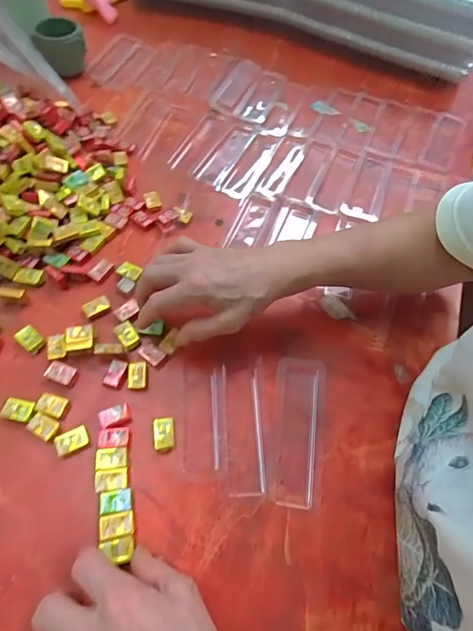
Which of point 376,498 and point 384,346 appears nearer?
point 376,498

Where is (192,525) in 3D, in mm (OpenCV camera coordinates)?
(-36, 170, 317)

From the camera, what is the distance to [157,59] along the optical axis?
0.674 meters

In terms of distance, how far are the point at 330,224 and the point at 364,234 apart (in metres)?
0.120

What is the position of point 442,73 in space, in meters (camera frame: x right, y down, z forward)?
(0.333, -0.392, 0.631)

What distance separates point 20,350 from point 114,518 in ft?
0.615

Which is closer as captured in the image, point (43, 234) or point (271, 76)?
point (43, 234)

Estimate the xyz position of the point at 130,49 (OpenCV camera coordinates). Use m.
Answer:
(-0.186, -0.466, 0.684)

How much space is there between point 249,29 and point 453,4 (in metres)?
0.343

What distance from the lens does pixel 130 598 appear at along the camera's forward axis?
242 millimetres

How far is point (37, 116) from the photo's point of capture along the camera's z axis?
47.7 cm

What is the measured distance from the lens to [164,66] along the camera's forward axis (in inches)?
26.67

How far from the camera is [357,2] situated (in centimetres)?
62.2

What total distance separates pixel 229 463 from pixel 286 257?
19.0 cm

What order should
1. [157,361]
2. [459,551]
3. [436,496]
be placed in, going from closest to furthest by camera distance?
[459,551], [436,496], [157,361]

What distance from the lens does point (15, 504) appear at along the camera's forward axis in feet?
1.044

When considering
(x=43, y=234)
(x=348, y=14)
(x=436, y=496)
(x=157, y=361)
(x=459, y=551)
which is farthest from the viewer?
(x=348, y=14)

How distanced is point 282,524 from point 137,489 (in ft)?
0.399

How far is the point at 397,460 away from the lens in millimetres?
333

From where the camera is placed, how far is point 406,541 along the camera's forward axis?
28.8 centimetres

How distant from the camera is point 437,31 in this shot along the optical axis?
59.4 centimetres

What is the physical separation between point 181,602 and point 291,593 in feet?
0.315
